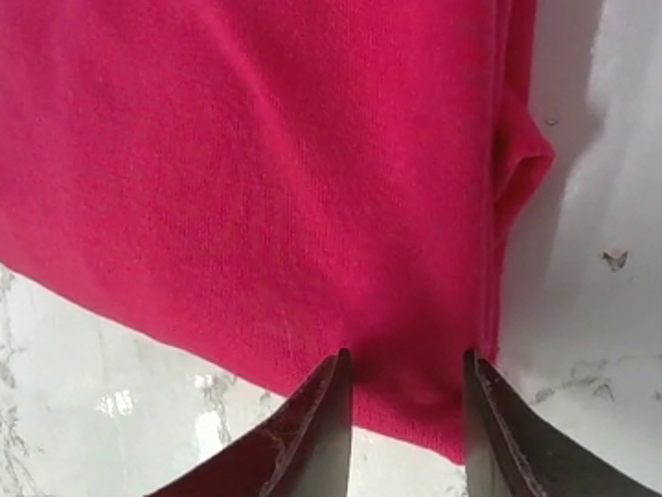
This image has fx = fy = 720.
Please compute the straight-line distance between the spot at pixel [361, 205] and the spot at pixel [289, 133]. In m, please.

approx. 0.020 meters

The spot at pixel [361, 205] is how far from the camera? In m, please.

approx. 0.138 meters

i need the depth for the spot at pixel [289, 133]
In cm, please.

approx. 14.1 centimeters

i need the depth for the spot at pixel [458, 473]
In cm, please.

approx. 17.5 centimeters

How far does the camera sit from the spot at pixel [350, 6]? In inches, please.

approx. 5.1 inches

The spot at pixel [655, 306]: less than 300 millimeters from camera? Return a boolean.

true

